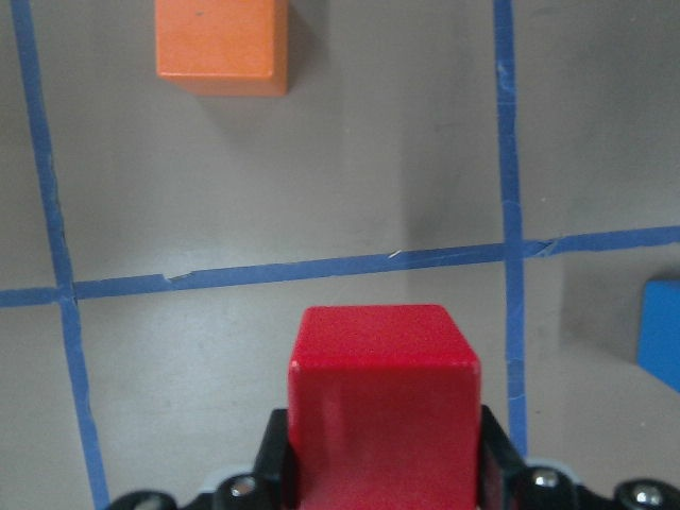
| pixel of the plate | Not found |
| the surface at (326, 427) distance from viewpoint | 128 millimeters |
| depth reading for the orange block at (221, 44) | 203 millimeters |
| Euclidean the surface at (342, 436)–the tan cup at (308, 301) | Not in the image |
| can see the red block | Yes |
| range to the surface at (68, 333) | 275 millimeters |
